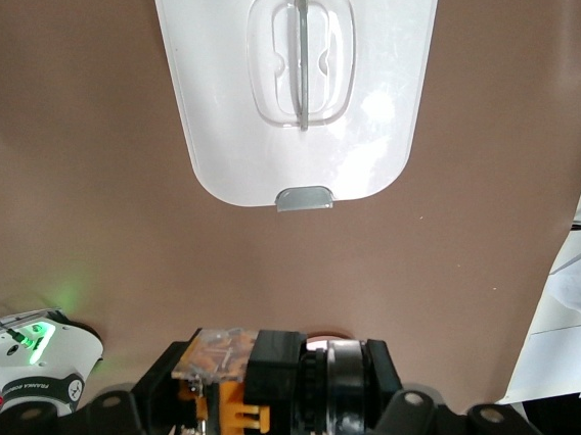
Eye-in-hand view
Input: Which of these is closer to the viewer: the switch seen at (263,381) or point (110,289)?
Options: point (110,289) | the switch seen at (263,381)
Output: the switch seen at (263,381)
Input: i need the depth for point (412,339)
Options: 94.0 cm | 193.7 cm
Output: 94.0 cm
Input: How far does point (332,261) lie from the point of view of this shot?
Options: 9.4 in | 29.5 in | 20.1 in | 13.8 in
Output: 29.5 in
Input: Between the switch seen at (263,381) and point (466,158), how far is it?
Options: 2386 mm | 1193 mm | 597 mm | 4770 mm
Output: 597 mm
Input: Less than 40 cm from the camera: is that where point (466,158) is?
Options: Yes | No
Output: No
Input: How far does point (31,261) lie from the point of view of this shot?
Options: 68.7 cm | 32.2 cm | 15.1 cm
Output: 68.7 cm
